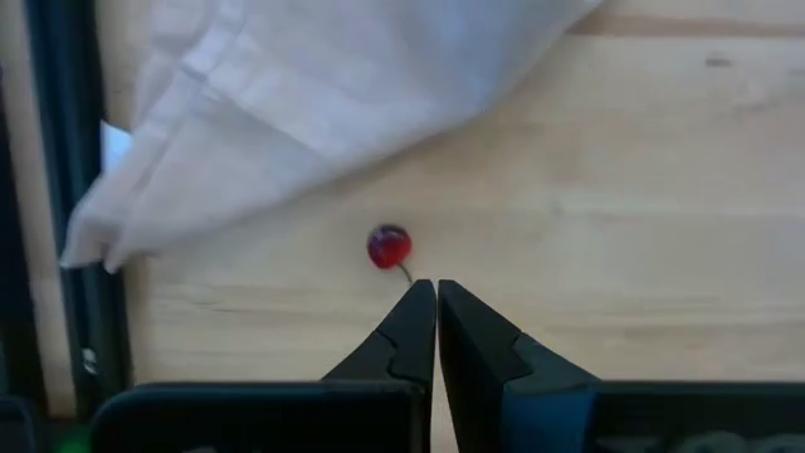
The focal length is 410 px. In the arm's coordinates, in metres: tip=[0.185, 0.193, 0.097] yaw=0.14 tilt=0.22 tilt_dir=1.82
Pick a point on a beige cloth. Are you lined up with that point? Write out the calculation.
Beige cloth: at (289, 102)
Going straight down, the gripper lands at: (430, 238)
Offset right in the image ≈ -0.068 m
Offset up in the image ≈ 0.069 m
Image right, in the arm's axes = (cos(yaw), sin(yaw)) = (cos(0.14), sin(0.14)) = (0.990, 0.140)
Image up, in the arm's axes = (-sin(yaw), cos(yaw)) = (-0.140, 0.990)
Move = offset right * image right + offset up * image up = -0.068 * (0.990, 0.140) + 0.069 * (-0.140, 0.990) = (-0.077, 0.059) m
Target = tip + move = (0.185, 0.193) + (-0.077, 0.059) = (0.108, 0.252) m
Distance to move = sqrt((-0.077)^2 + 0.059^2) = 0.097 m
Lined up (within 0.02 m)? 0.097 >= 0.02, so no
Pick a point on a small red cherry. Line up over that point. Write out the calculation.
Small red cherry: at (389, 246)
Going straight down, the gripper lands at: (430, 238)
Offset right in the image ≈ -0.021 m
Offset up in the image ≈ -0.001 m
Image right, in the arm's axes = (cos(yaw), sin(yaw)) = (cos(0.14), sin(0.14)) = (0.990, 0.140)
Image up, in the arm's axes = (-sin(yaw), cos(yaw)) = (-0.140, 0.990)
Move = offset right * image right + offset up * image up = -0.021 * (0.990, 0.140) + (-0.001) * (-0.140, 0.990) = (-0.021, -0.004) m
Target = tip + move = (0.185, 0.193) + (-0.021, -0.004) = (0.164, 0.189) m
Distance to move = sqrt((-0.021)^2 + (-0.004)^2) = 0.021 m
Lined up before moving (within 0.02 m)? 0.021 >= 0.02, so no
